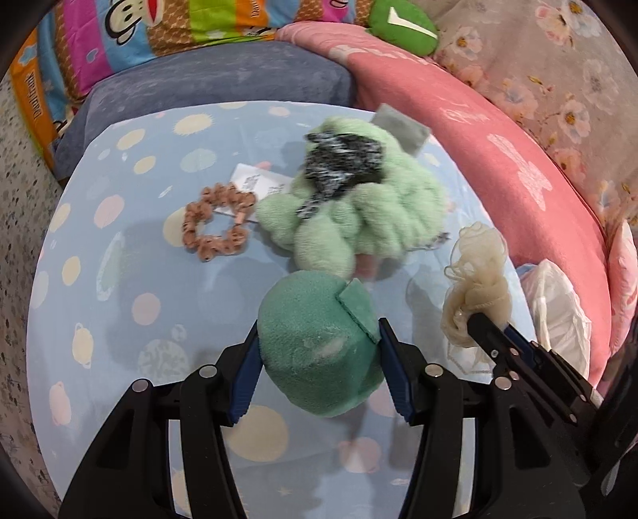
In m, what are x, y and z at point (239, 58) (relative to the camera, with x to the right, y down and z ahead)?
(-0.227, -0.569, 0.498)

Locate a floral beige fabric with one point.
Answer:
(558,80)

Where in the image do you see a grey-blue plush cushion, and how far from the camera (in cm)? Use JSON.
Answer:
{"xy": [223, 76], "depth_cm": 41.5}

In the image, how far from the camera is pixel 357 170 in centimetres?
18.1

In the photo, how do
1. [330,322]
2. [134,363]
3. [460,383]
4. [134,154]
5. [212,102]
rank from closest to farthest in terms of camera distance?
[460,383]
[330,322]
[134,363]
[134,154]
[212,102]

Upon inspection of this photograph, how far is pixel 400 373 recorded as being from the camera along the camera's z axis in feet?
0.257

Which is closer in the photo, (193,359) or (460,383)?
(460,383)

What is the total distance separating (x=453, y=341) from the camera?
172 mm

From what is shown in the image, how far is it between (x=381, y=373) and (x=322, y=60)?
79.0 centimetres

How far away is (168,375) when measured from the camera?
0.156 m

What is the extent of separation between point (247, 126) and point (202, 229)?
0.622ft

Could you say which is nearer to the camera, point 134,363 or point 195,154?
point 134,363

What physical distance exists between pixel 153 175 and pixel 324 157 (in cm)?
21.7

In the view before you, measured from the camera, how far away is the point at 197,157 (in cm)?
26.7

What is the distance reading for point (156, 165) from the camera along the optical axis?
24.9 centimetres

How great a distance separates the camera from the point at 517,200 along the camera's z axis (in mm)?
371

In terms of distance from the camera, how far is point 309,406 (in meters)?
0.104

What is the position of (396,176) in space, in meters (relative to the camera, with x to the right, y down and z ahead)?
(0.057, -0.061, 0.168)

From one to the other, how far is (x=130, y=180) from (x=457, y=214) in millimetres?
455
